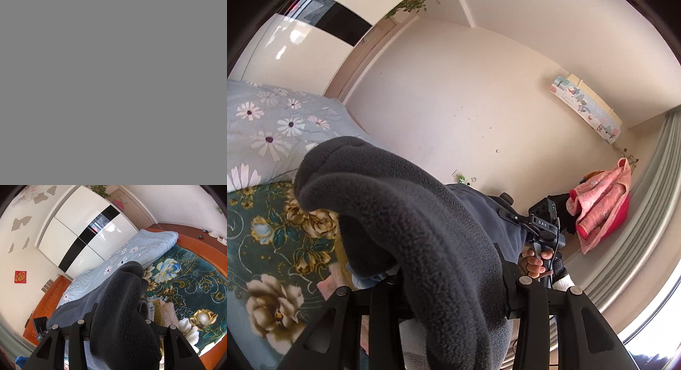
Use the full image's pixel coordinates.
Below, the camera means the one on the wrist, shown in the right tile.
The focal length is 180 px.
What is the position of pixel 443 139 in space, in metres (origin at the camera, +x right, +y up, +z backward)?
(-0.160, 0.713, -1.972)

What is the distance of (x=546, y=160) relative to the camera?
1.643 meters

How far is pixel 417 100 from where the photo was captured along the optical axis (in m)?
2.030

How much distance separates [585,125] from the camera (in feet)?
4.709

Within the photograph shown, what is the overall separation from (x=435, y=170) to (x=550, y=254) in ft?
5.984

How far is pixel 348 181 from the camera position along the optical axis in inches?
2.90

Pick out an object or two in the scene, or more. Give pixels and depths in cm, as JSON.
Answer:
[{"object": "pink garment", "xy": [602, 205], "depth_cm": 84.1}, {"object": "dark grey fleece garment", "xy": [425, 227], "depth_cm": 7.0}]

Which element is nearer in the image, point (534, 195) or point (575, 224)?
point (575, 224)

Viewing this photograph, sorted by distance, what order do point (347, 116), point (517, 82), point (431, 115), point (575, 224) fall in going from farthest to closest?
point (431, 115) > point (517, 82) > point (575, 224) > point (347, 116)

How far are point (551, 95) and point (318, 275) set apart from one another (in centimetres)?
231.5

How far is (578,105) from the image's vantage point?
1.286 meters

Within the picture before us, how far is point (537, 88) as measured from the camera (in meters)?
1.563

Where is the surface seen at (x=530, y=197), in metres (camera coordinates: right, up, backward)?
(0.779, 0.024, -1.738)

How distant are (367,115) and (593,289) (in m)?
3.304

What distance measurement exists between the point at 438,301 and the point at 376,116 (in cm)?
285.0

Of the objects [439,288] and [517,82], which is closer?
[439,288]

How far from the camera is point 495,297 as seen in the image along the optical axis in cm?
8.2

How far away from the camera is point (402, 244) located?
0.066 metres
